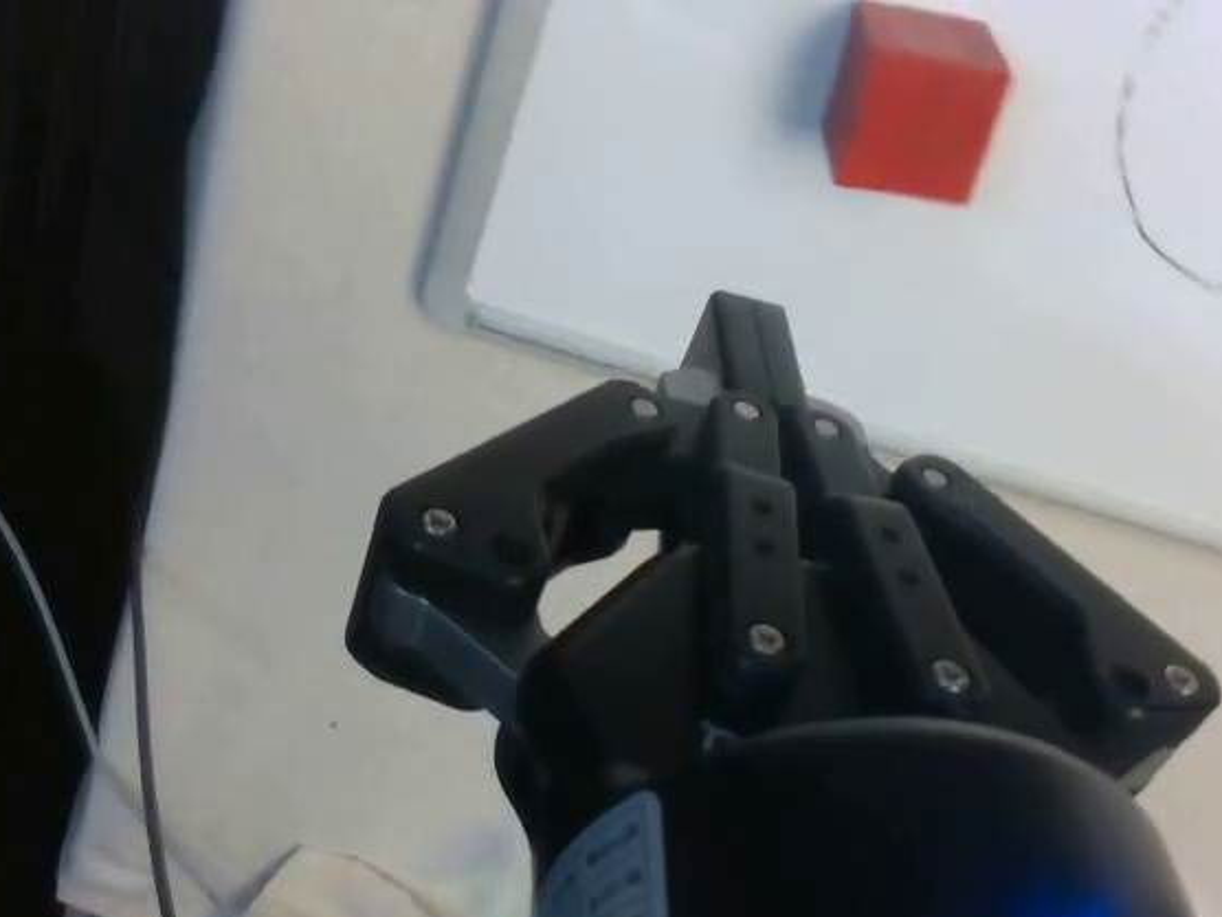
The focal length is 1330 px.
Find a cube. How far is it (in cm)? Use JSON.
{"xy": [924, 75], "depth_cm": 44.4}
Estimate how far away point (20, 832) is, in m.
1.05
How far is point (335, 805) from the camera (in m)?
0.78
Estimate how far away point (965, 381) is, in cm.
57.9
